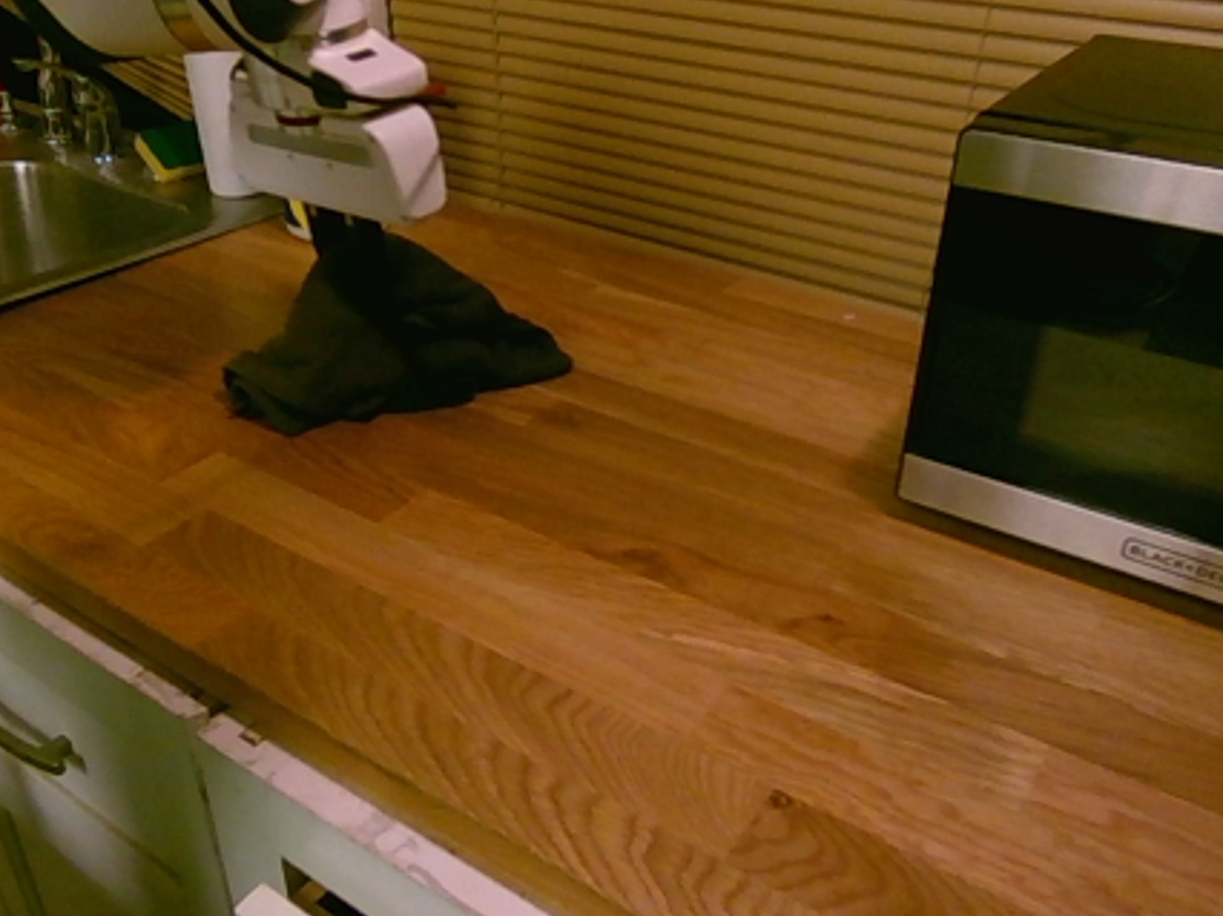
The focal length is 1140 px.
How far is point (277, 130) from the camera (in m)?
0.811
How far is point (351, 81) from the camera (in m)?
0.711
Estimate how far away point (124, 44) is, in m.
0.666
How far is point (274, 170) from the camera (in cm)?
83.2
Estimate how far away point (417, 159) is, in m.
0.737
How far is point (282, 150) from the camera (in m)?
0.813
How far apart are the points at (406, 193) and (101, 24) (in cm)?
20.0
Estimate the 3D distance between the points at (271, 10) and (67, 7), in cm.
12.0
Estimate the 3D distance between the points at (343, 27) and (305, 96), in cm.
5.0
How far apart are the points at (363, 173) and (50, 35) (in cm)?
20.1
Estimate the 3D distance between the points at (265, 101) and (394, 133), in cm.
9.9
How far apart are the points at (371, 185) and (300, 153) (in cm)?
7.8
